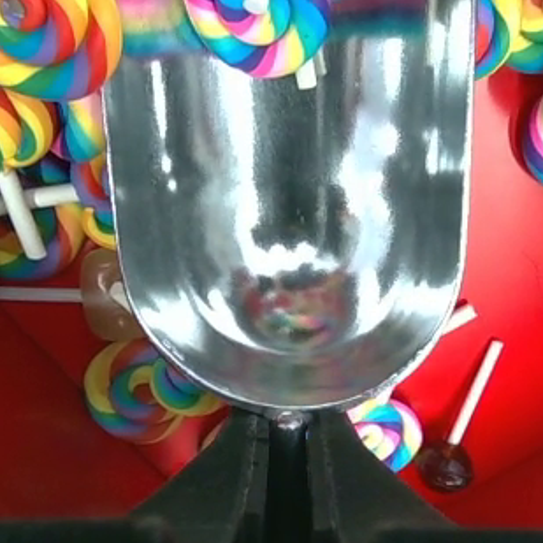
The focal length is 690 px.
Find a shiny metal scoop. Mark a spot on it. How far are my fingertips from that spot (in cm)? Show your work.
Where the fingertips would meet: pixel (293, 402), depth ≈ 14.9 cm
Shiny metal scoop: pixel (292, 218), depth ≈ 12.0 cm
Ahead = object depth − fingertip depth = 12.0 − 14.9 = -2.9 cm
Right of the fingertips ≈ 0.0 cm
Down from the fingertips ≈ -3.6 cm
Straight-line distance = √(ahead² + right² + down²) = √((-2.9)² + 0.0² + (-3.6)²) = 4.6 cm
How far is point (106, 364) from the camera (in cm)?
15.3
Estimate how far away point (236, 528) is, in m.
0.07
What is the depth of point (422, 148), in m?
0.11
